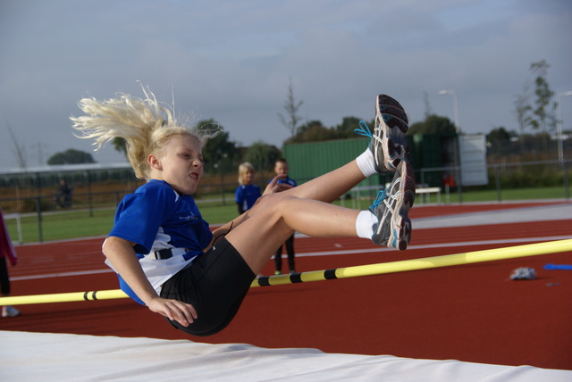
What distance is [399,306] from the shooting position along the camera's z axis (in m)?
4.97

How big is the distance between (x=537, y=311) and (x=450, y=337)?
962 millimetres

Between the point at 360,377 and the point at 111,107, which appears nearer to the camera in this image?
the point at 360,377

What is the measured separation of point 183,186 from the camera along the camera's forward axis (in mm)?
2822

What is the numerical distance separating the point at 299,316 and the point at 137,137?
249 cm

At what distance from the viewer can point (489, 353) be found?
3.52 metres

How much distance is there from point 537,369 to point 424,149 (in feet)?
89.5

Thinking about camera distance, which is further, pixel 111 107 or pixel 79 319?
pixel 79 319

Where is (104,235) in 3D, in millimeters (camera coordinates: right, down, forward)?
(-4604, 1120, 14992)

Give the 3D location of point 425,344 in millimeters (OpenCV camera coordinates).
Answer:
(894, 986, 3787)

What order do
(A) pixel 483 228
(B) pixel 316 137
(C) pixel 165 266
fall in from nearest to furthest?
(C) pixel 165 266 → (A) pixel 483 228 → (B) pixel 316 137

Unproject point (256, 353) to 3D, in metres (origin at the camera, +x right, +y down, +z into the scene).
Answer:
(-0.14, 0.81, 2.95)

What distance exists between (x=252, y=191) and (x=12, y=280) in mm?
3787

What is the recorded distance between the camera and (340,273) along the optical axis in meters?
2.74

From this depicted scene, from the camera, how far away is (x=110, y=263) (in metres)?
2.56

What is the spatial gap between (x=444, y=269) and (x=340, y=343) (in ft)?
9.73

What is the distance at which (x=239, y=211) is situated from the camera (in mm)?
7387

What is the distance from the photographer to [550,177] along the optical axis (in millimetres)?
26344

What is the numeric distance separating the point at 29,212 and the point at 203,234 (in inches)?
927

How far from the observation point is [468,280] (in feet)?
19.4

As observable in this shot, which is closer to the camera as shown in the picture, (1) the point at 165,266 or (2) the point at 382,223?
(2) the point at 382,223

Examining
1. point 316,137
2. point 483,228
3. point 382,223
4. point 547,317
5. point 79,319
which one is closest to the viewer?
point 382,223

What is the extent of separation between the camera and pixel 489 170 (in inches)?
1178
